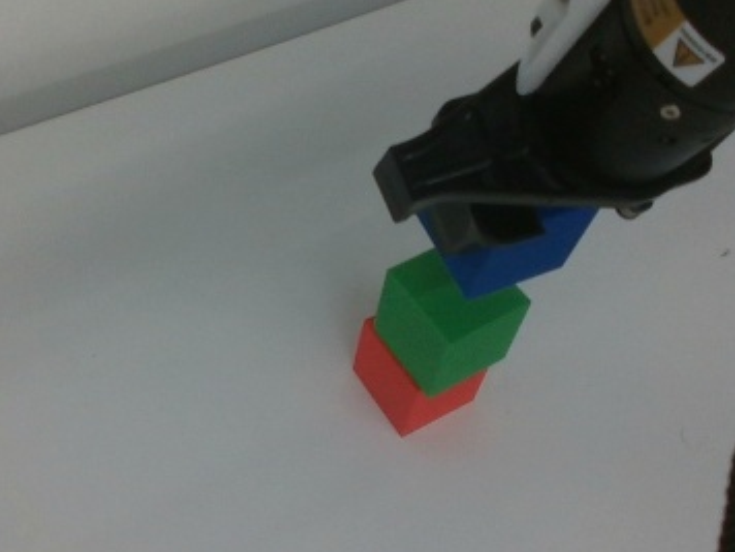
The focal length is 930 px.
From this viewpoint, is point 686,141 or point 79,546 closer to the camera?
point 686,141

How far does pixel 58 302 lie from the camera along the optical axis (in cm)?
51.8

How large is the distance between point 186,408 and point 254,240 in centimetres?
12.3

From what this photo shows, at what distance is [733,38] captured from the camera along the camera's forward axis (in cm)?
25.3

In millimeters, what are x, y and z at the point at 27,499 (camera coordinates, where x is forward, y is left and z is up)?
(446, 165, -109)

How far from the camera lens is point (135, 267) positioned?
0.543m

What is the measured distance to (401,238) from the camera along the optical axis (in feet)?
1.904

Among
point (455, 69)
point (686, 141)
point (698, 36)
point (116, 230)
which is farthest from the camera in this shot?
point (455, 69)

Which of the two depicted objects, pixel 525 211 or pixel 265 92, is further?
pixel 265 92

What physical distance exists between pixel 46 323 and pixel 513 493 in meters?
0.268

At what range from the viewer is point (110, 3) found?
653 mm

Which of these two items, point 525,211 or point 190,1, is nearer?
point 525,211

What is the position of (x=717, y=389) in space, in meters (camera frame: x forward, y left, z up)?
(0.542, -0.199, -0.065)

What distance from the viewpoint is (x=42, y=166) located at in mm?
582

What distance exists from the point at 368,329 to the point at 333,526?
101 mm

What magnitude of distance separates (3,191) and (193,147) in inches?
4.78

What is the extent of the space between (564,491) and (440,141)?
9.38 inches

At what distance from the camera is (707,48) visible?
0.260 m

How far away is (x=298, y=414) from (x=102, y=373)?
108 mm

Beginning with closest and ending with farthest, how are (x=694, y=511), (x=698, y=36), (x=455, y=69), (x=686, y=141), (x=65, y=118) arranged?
(x=698, y=36) → (x=686, y=141) → (x=694, y=511) → (x=65, y=118) → (x=455, y=69)

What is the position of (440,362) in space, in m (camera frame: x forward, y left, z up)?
(0.435, -0.034, -0.040)

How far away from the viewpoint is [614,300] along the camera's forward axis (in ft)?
1.873

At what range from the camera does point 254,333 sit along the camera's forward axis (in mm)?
523
